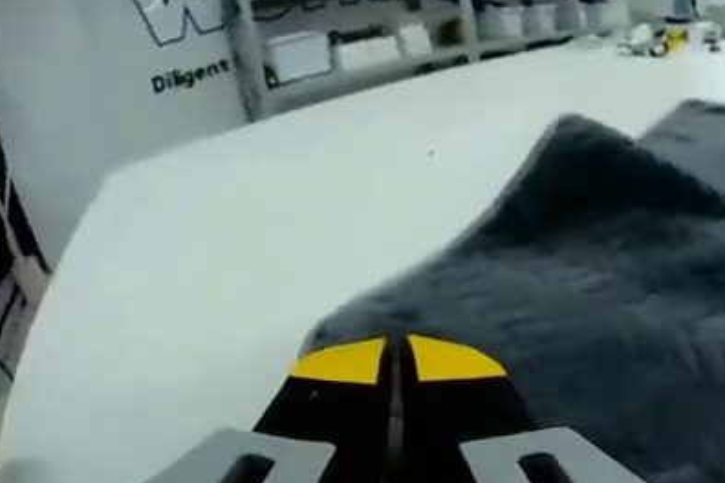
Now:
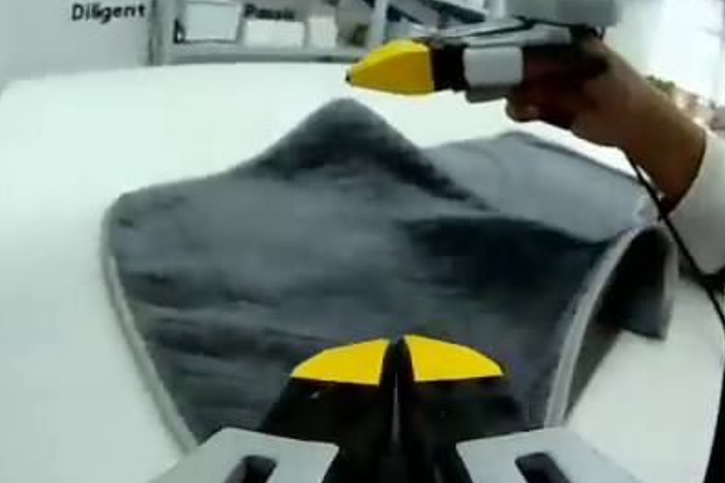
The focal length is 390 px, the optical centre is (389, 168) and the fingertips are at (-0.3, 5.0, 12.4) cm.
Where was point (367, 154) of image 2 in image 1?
[624, 187]
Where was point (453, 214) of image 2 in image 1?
out of view
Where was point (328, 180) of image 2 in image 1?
[582, 232]
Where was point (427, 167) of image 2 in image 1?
[691, 183]
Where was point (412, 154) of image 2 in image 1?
[670, 172]
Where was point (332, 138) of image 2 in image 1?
[579, 177]
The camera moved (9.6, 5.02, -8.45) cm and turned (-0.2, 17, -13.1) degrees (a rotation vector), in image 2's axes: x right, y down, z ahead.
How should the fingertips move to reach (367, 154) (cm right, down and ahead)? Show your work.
Same point in image 1: (624, 187)
Lens distortion: too large to triangulate
Estimated depth ≈ 34.5 cm
Right of the camera = (x − centre x) × depth / focal length = (367 − 389) × 34.5 / 390 = -1.9 cm
Down from the camera = (y − centre y) × depth / focal length = (154 − 168) × 34.5 / 390 = -1.2 cm
Offset = (right, down, depth) − fingertips = (-1.9, -1.2, 34.5) − (-0.3, 5.0, 12.4) = (-1.6, -6.2, 22.1) cm
Between the fingers? no
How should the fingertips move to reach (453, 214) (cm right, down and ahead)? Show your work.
Same point in image 1: out of view, so can't triangulate
Estimated depth ≈ 30.9 cm
Right of the camera ≈ 5.1 cm
Down from the camera ≈ 3.8 cm
Offset = (right, down, depth) − fingertips = (5.1, 3.8, 30.9) − (-0.3, 5.0, 12.4) = (5.4, -1.2, 18.5) cm
Between the fingers? no
